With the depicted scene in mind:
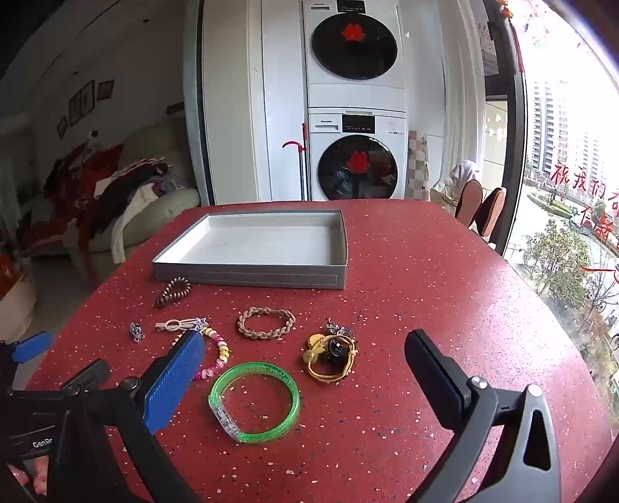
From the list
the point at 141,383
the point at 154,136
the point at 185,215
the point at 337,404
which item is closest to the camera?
the point at 141,383

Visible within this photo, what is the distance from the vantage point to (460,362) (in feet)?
0.610

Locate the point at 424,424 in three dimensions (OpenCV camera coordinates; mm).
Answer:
(98, 129, 141)

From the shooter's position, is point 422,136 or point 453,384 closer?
point 453,384

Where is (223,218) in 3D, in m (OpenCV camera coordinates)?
(-0.169, -0.098, 0.485)

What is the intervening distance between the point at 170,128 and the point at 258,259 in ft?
5.413

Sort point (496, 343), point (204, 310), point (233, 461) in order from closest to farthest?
point (233, 461), point (496, 343), point (204, 310)

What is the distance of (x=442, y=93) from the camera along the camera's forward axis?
3.598ft

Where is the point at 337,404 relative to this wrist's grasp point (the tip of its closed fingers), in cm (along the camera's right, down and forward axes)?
(2.8, 7.8, 4.1)

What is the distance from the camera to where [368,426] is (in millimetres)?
150

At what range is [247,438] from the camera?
135 millimetres

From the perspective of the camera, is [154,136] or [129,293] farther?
[154,136]

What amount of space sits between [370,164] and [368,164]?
14mm

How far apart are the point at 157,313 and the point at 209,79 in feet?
3.984

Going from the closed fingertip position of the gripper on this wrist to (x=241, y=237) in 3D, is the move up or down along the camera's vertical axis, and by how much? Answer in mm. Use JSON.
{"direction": "up", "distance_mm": 88}

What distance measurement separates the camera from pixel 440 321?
9.36 inches

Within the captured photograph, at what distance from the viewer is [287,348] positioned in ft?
0.741

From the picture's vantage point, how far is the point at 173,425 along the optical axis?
0.146m

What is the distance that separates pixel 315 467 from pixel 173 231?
0.557 metres

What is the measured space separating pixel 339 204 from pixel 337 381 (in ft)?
1.596

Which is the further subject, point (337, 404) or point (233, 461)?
point (337, 404)

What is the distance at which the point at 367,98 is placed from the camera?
3.579 feet

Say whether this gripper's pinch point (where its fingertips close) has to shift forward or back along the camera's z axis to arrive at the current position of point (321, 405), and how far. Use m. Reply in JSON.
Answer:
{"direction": "forward", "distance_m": 0.041}

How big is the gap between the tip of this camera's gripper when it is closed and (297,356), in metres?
0.102

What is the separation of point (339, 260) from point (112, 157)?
8.012 ft

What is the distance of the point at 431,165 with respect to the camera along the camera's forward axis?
136.8 centimetres

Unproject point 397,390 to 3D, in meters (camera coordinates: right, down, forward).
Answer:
(0.082, 0.110, 0.175)
